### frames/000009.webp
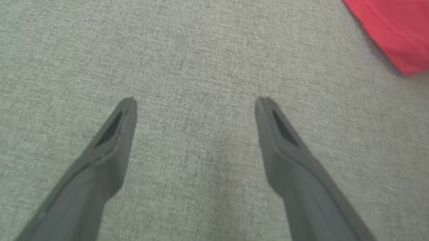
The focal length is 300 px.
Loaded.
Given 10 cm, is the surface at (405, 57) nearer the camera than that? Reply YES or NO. NO
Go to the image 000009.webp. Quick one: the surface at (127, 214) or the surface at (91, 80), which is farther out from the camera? the surface at (91, 80)
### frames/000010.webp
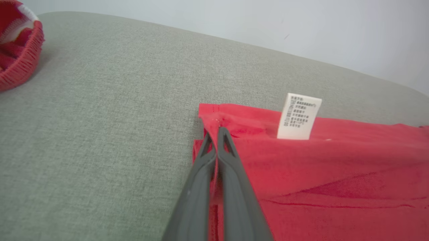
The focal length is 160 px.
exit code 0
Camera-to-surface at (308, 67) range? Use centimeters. 32.3 cm
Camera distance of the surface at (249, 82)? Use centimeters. 22.2 cm
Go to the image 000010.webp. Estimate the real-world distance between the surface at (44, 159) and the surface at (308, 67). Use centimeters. 40.8 cm
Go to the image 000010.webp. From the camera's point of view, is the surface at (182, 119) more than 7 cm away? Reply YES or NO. YES
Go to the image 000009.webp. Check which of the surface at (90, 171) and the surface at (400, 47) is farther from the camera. the surface at (400, 47)
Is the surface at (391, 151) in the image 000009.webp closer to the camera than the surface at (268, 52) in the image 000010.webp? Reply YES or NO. YES
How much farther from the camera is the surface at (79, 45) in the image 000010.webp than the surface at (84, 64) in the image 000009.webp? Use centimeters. 6.1 cm
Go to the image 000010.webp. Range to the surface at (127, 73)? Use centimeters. 18.2 cm
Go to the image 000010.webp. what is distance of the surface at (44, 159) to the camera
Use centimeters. 11.2 cm
